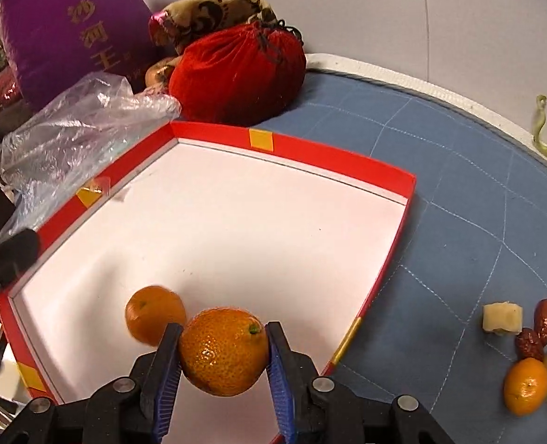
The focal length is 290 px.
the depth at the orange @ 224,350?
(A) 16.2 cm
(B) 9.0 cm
(B)
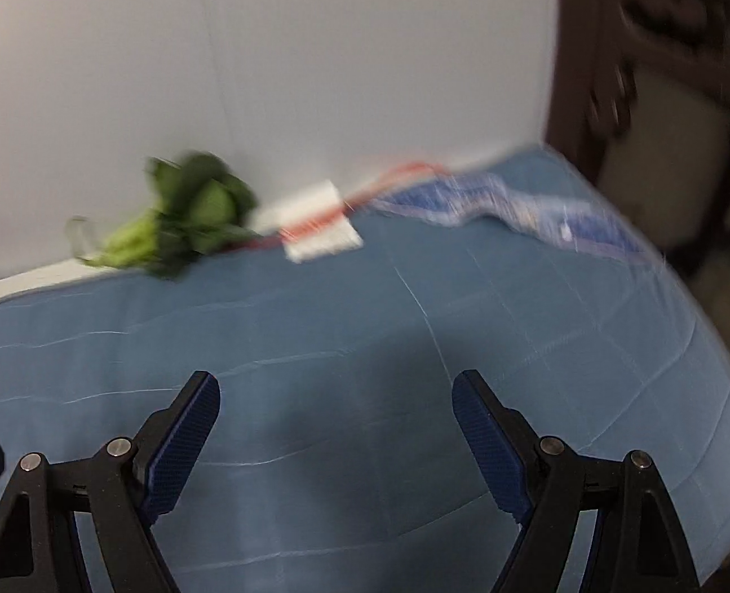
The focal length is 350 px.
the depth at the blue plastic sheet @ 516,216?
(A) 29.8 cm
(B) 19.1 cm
(A)
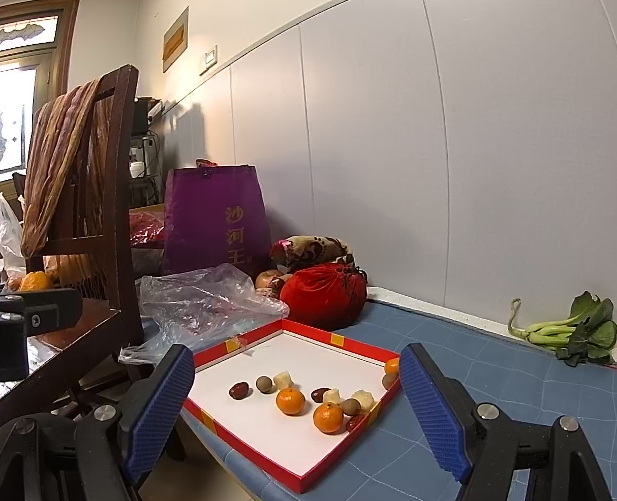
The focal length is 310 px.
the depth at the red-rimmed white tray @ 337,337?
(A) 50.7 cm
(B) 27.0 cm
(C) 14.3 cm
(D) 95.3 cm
(A)
